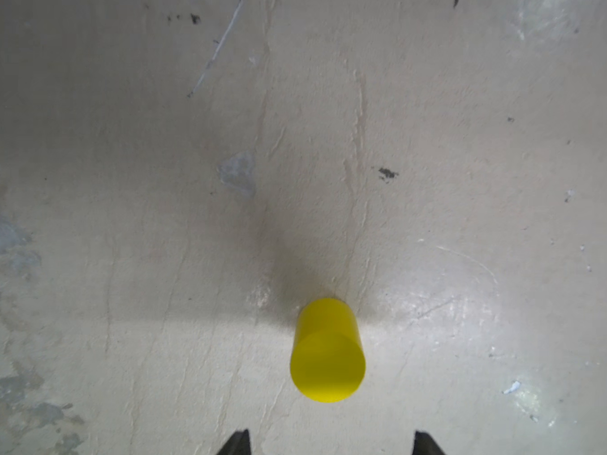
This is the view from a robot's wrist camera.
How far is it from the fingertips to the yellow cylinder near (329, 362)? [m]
0.024 metres away.
